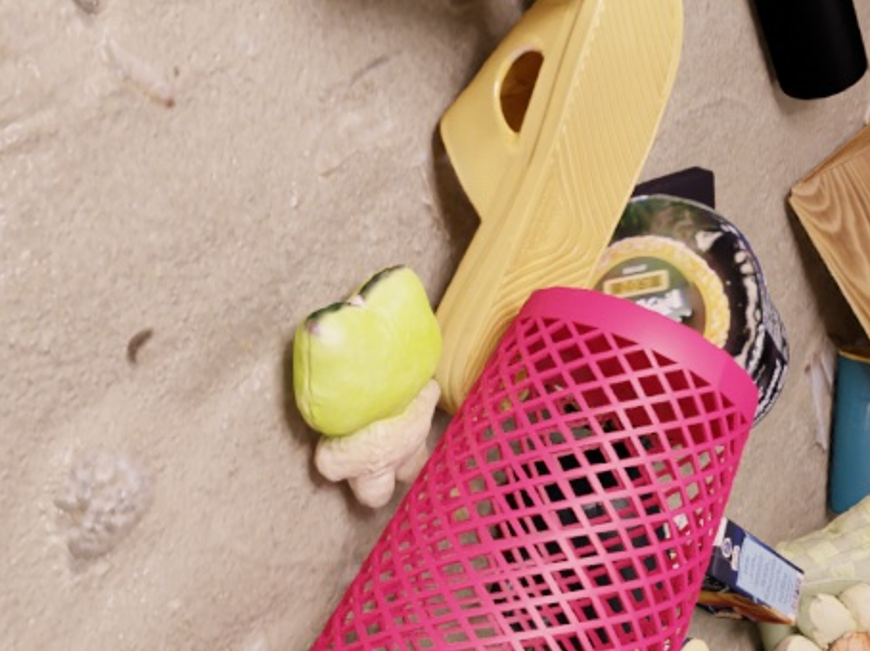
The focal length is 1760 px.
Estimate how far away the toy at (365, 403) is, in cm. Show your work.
Edges: (375, 273), (374, 510)
Real span: about 11.3 cm
Apparent span = sqrt((375 - 374)^2 + (510 - 273)^2) = 237 px
Depth = focal length * real span / apparent span = 1760 * 11.3 / 237 = 83.9 cm
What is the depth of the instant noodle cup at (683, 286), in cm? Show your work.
Edges: (618, 219), (789, 357)
Real span: about 12.4 cm
Apparent span = sqrt((789 - 618)^2 + (357 - 219)^2) = 220 px
Depth = focal length * real span / apparent span = 1760 * 12.4 / 220 = 99.2 cm
